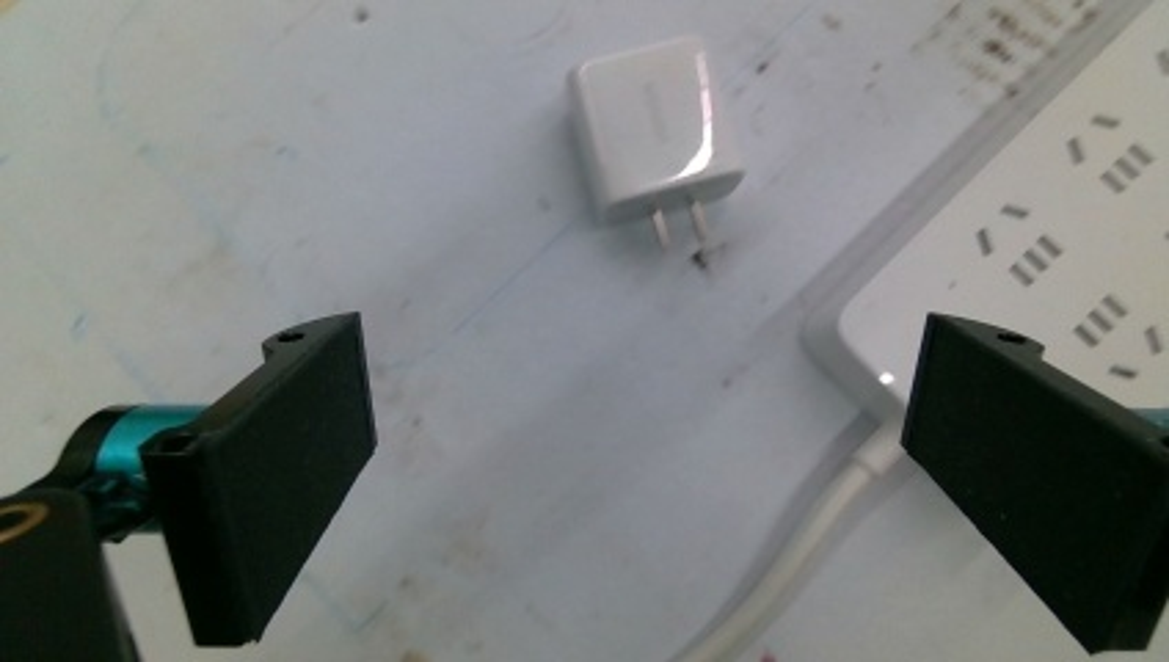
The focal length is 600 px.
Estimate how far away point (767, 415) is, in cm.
20.1
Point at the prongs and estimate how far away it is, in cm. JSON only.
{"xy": [696, 222], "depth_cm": 21.0}
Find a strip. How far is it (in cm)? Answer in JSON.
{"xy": [1049, 260], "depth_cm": 17.8}
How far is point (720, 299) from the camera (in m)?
0.207
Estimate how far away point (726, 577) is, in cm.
19.4
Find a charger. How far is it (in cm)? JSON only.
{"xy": [657, 128], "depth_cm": 18.9}
